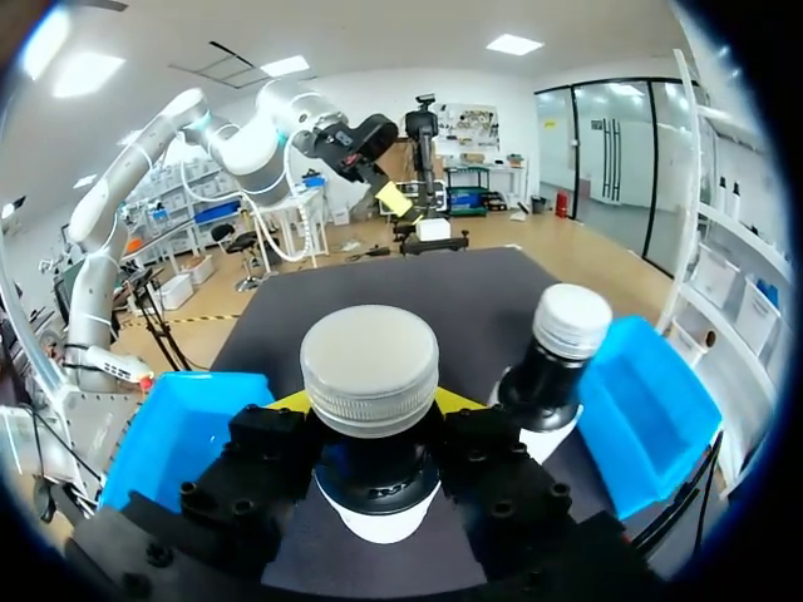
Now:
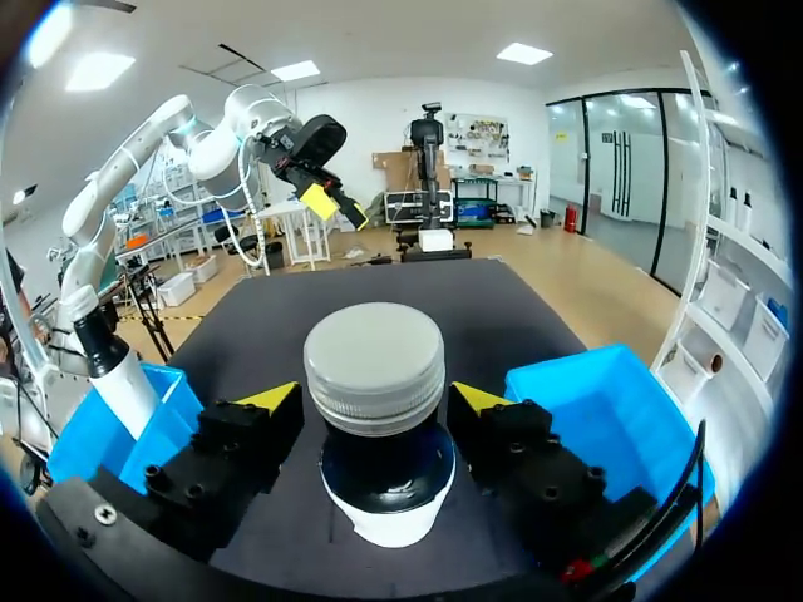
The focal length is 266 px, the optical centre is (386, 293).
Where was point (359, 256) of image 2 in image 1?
[357, 248]
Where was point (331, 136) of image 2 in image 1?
[385, 134]
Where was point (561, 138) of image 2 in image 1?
[550, 126]
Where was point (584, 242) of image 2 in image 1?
[575, 227]
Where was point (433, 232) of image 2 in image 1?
[430, 222]
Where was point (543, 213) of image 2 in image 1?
[535, 200]
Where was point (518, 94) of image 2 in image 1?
[507, 83]
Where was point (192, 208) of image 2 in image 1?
[183, 209]
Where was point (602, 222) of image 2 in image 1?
[593, 207]
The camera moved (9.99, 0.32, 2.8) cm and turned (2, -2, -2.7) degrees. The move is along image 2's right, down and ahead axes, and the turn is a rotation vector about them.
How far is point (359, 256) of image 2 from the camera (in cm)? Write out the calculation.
Match in image 1: (357, 248)
Lens distortion: small
Corrected for the turn = (357, 248) rotated by (-2, 2, 2.7) degrees = (368, 257)
Parallax in x = 368 - 359 = 9 px, too small to triangulate
Depth ≈ 290.4 cm
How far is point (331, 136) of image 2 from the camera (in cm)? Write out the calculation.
Match in image 1: (385, 134)
Lens distortion: too large to triangulate
Depth ≈ 31.8 cm
